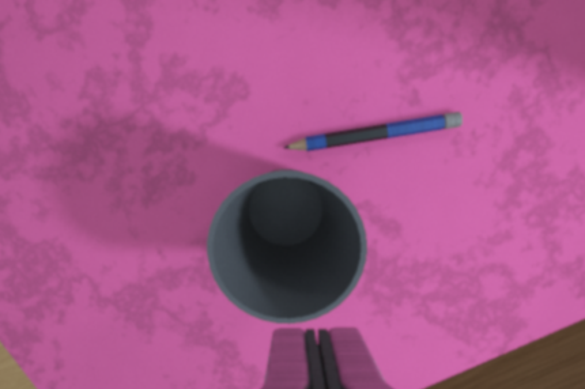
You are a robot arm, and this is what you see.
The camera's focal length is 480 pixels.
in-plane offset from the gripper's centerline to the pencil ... 5cm right, 3cm up
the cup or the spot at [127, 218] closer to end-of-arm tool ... the cup
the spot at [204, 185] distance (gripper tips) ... 22cm
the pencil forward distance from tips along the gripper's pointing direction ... 20cm
